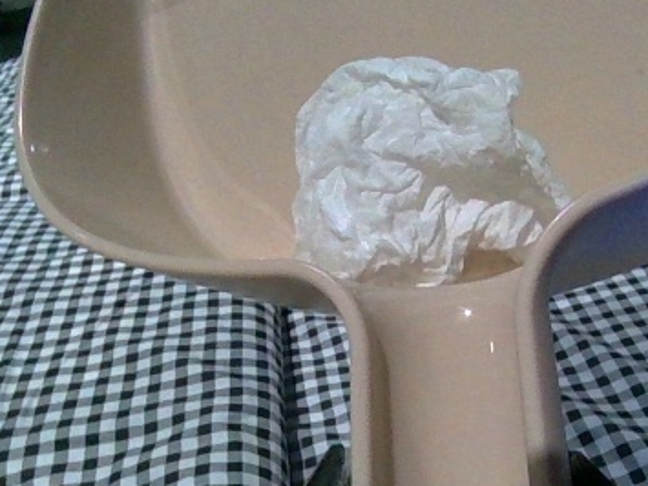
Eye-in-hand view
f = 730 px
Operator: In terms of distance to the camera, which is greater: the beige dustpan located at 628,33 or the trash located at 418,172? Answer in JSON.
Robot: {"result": "beige dustpan"}
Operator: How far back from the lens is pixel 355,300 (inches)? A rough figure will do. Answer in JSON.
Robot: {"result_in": 4}
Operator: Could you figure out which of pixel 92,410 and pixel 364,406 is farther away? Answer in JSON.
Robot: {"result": "pixel 92,410"}
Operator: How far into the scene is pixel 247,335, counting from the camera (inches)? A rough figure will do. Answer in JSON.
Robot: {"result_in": 24}
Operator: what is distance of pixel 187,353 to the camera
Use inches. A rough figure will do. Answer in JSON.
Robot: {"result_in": 23}
